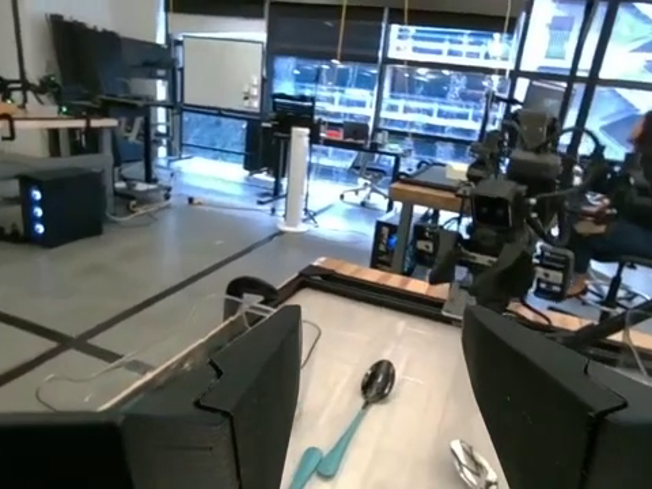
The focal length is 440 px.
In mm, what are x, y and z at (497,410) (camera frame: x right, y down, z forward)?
(34, 33, 85)

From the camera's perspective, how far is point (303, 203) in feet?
12.84

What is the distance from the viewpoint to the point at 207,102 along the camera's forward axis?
5.03 metres

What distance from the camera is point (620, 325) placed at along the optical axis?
692 mm

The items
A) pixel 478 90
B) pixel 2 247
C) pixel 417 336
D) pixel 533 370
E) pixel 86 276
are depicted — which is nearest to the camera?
pixel 533 370

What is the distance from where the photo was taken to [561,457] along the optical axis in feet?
0.21

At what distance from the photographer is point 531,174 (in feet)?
1.65

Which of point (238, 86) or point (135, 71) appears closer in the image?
point (135, 71)

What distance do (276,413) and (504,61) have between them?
4759 mm

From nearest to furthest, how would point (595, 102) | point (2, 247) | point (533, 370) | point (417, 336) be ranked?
point (533, 370)
point (417, 336)
point (2, 247)
point (595, 102)

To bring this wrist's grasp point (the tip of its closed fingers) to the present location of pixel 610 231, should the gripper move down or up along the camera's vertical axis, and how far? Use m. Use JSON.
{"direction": "up", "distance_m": 0.077}

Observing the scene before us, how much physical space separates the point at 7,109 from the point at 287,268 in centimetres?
215.5

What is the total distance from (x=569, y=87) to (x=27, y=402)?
14.692ft

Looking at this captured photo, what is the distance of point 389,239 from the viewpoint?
8.883 feet

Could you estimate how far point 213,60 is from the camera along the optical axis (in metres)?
4.89

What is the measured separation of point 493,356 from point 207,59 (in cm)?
542.2

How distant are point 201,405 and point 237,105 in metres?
5.21

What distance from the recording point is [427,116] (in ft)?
14.60

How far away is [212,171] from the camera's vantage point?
17.660ft

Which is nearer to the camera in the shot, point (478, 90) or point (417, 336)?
point (417, 336)

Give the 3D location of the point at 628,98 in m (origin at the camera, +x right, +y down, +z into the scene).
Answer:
(2.677, -1.292, 3.765)

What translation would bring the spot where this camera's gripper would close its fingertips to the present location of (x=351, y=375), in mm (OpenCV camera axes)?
(21, 163, 501)

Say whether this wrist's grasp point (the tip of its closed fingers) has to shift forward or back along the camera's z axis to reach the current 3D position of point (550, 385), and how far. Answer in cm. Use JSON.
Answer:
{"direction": "back", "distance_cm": 4.2}

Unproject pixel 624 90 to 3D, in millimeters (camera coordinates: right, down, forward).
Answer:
(2644, -1366, 3772)

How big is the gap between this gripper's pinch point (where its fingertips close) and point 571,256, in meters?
0.42

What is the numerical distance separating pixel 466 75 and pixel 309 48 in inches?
66.01

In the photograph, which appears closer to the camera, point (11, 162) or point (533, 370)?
point (533, 370)
